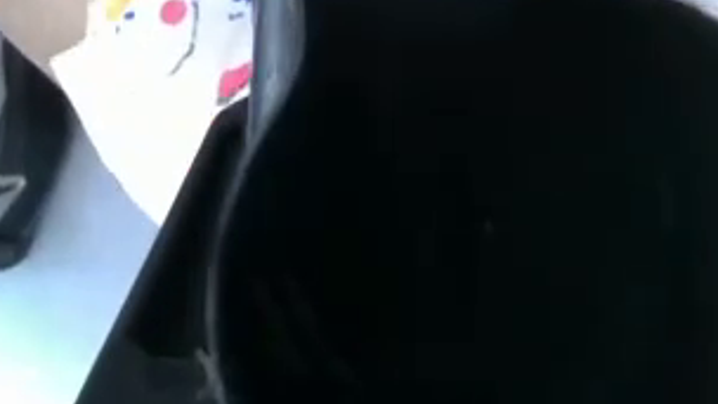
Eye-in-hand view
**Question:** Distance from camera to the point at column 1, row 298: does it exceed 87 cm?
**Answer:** yes

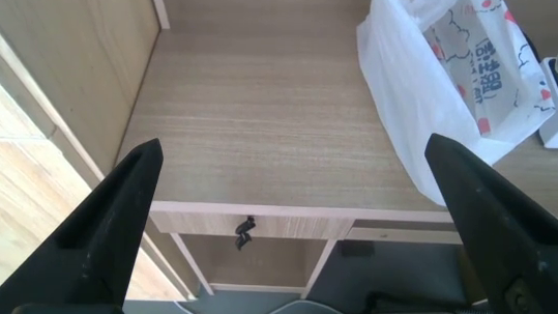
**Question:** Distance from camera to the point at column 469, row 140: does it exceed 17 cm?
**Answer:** yes

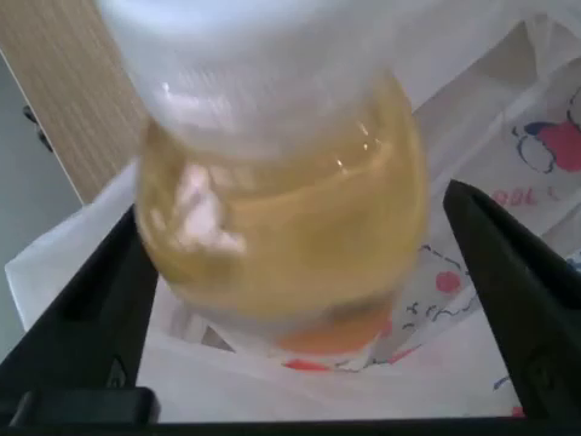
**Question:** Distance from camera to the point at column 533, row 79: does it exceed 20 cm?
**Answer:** yes

